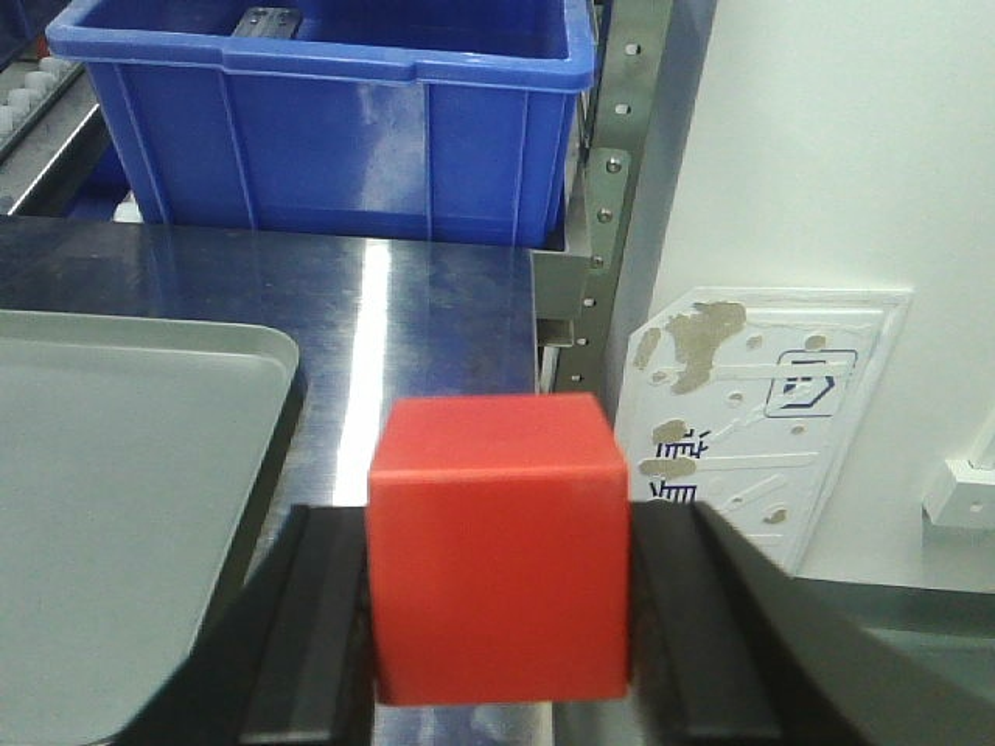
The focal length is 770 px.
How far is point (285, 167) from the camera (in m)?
0.555
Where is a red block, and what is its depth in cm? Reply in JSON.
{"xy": [499, 512], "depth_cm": 9.6}
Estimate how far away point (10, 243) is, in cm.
53.2
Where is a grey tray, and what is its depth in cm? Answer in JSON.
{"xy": [140, 420], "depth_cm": 39.5}
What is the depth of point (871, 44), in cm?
71.5
